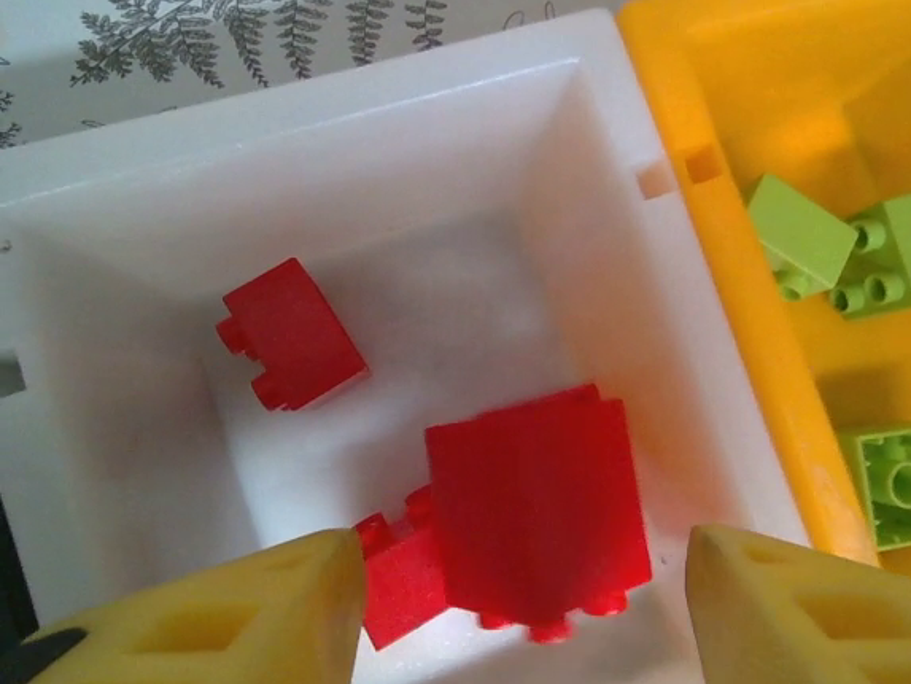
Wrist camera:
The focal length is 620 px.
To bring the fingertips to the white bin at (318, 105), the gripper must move 36mm to the left, 60mm up and 43mm forward.
